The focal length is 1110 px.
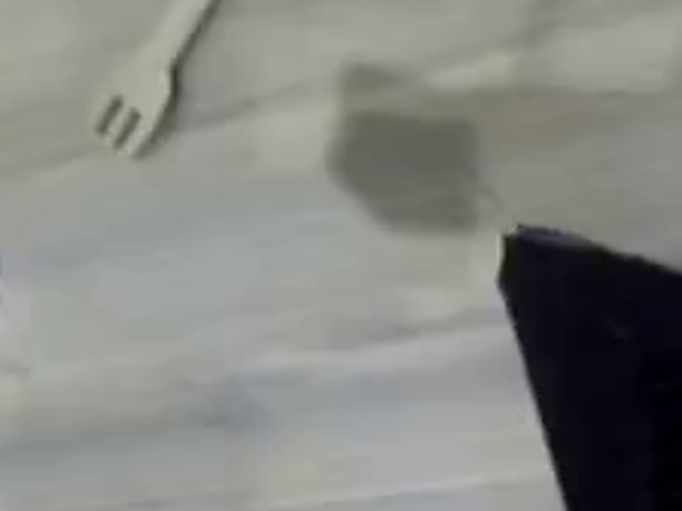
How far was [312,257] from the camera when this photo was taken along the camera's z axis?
1.329ft

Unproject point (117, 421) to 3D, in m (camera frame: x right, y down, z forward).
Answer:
(-0.089, 0.065, 0.439)

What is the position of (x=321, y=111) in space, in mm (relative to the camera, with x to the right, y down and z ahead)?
(-7, -51, 392)

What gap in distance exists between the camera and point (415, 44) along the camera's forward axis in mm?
379

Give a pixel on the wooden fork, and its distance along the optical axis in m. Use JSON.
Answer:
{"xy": [184, 16], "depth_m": 0.392}

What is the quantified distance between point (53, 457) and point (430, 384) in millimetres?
159

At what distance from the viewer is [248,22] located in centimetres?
39.1

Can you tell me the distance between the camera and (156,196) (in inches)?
16.28

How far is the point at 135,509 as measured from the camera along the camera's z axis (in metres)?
0.45

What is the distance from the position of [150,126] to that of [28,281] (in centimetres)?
8.5

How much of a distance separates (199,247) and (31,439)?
11.3 centimetres

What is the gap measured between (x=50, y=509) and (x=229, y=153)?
17.0 cm

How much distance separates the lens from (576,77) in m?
0.37

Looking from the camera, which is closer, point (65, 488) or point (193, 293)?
point (193, 293)

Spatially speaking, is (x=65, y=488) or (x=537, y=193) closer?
(x=537, y=193)

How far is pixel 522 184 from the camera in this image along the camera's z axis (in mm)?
382

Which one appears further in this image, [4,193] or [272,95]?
[4,193]

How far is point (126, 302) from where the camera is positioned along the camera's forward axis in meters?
0.43
